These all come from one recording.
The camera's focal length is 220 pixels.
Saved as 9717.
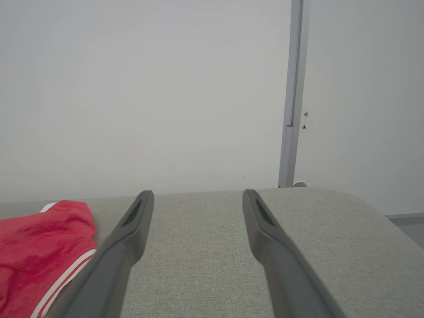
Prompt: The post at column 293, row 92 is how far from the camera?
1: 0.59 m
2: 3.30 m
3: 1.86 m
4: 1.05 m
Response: 1

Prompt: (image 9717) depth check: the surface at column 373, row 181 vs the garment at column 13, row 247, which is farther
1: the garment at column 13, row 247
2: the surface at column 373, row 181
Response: 2

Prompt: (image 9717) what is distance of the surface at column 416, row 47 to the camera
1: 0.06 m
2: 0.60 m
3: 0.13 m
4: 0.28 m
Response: 2

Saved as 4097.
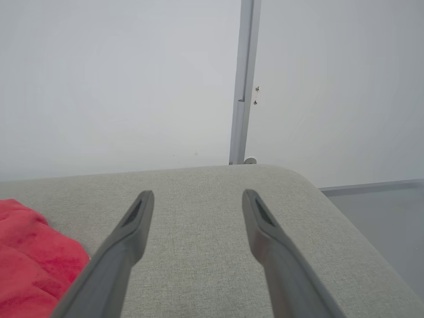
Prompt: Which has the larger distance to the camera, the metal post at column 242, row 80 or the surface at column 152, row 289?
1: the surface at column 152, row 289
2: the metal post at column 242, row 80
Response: 2

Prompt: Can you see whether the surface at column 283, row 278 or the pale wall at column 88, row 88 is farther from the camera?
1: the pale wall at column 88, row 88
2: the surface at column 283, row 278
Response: 1

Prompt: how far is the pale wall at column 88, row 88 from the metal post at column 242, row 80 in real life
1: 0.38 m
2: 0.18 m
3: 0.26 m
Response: 1

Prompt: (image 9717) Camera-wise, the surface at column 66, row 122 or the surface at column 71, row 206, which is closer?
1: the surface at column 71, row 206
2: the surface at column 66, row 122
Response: 1

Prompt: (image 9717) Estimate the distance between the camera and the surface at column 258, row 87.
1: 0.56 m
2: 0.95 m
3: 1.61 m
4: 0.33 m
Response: 1

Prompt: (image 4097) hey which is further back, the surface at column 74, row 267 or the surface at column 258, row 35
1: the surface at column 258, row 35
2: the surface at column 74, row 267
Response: 1

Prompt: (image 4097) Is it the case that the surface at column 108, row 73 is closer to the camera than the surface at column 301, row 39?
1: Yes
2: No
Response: 1

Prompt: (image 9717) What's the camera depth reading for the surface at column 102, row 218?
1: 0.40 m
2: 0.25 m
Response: 1

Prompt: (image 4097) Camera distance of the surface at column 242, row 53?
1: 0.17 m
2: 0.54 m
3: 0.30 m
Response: 2

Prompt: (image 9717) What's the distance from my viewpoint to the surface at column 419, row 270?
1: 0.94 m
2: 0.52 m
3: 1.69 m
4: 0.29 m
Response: 4

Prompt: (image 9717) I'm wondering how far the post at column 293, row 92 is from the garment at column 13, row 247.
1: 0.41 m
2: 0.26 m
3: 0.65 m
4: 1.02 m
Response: 3

